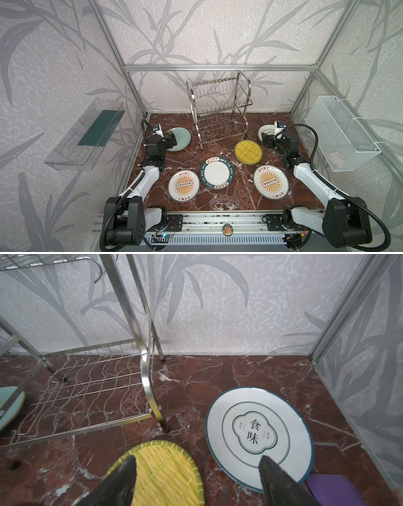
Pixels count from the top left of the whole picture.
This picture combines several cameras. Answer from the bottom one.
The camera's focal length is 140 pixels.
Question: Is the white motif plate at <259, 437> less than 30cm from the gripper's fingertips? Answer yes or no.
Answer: Yes

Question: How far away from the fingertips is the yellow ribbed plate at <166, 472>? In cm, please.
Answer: 20.5cm, roughly.

